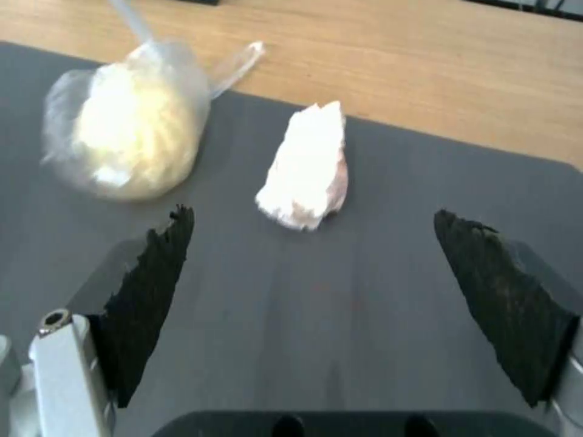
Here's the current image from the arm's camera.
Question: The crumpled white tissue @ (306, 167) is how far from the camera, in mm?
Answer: 208 millimetres.

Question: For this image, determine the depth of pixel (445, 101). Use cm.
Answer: 32 centimetres.

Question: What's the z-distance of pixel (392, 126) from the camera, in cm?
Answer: 29 centimetres.

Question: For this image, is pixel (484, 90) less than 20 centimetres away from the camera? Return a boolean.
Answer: False

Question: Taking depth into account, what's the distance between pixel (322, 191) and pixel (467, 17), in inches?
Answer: 15 inches.

